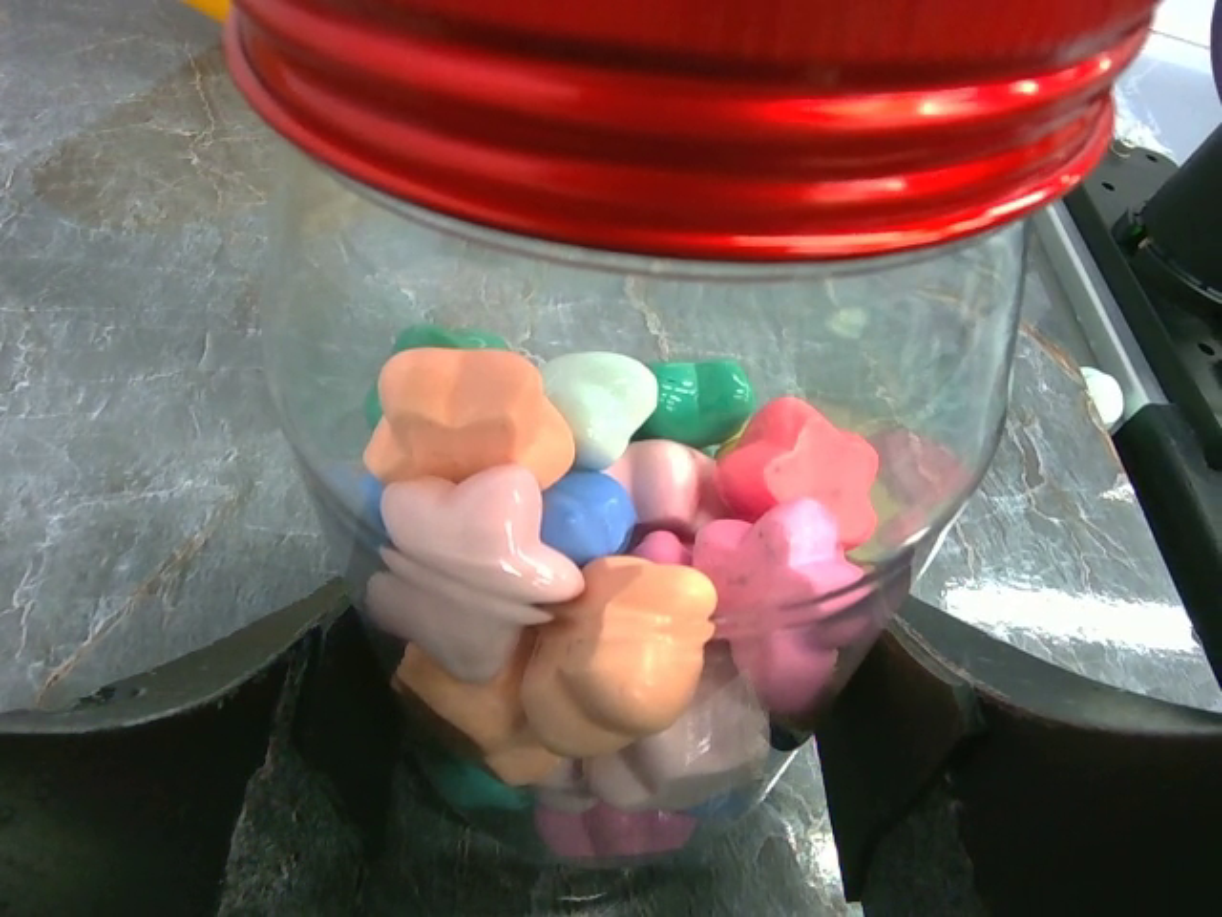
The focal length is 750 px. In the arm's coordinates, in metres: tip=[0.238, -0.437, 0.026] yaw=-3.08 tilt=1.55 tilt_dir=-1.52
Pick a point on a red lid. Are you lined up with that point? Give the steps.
Red lid: at (690, 128)
Going straight down, the gripper lands at: (599, 592)
Gap right in the picture ≈ -0.014 m (as if seen from straight overhead; perspective puts the point's pixel right of the landing spot)
Gap up in the picture ≈ -0.025 m (as if seen from straight overhead; perspective puts the point's pixel above the landing spot)
Picture right, in the arm's axes = (cos(yaw), sin(yaw)) = (cos(-3.08), sin(-3.08)) = (-0.998, -0.062)
Picture up, in the arm's axes = (-sin(yaw), cos(yaw)) = (0.062, -0.998)
Move = gap right · picture right + gap up · picture up = -0.014 · (-0.998, -0.062) + (-0.025) · (0.062, -0.998) = (0.012, 0.026) m
New position = tip + move = (0.238, -0.437) + (0.012, 0.026) = (0.250, -0.411) m
Distance to move = √(0.012² + 0.026²) = 0.029 m
Lined up (within 0.02 m)? 0.029 ≥ 0.02, so no
